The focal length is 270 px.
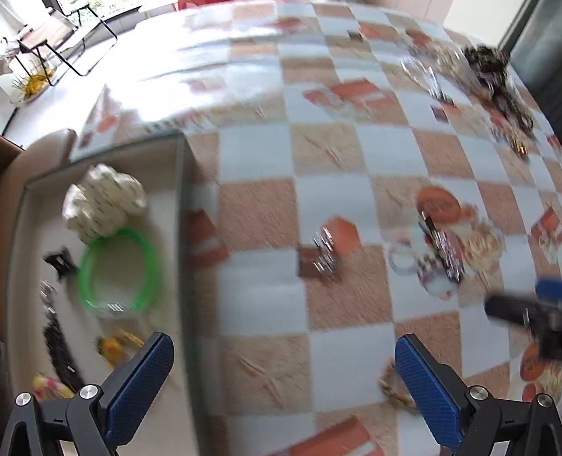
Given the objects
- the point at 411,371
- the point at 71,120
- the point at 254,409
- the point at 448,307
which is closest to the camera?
the point at 411,371

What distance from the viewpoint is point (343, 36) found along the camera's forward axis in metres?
0.320

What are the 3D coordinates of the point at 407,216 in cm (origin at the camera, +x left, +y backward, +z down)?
(-11.0, -21.7, -1.2)

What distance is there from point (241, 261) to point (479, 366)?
0.229 m

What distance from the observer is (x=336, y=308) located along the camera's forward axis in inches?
7.47

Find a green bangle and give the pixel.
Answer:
(119,272)

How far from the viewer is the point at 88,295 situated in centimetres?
17.8

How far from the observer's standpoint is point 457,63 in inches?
11.29

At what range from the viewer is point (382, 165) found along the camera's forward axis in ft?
0.775

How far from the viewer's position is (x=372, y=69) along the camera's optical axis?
29.3 cm

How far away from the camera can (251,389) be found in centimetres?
16.8

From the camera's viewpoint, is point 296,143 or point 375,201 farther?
point 296,143

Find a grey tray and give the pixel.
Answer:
(168,232)

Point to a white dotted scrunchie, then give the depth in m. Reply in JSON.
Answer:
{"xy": [104, 207], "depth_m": 0.171}

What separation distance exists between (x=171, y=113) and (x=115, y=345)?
0.781ft

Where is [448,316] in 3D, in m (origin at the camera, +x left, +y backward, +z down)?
(-0.140, -0.185, 0.070)

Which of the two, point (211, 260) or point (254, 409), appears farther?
point (211, 260)

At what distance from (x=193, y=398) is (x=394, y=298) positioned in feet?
0.534

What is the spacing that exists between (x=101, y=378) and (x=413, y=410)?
25.7 cm

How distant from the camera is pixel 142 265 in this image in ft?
0.645
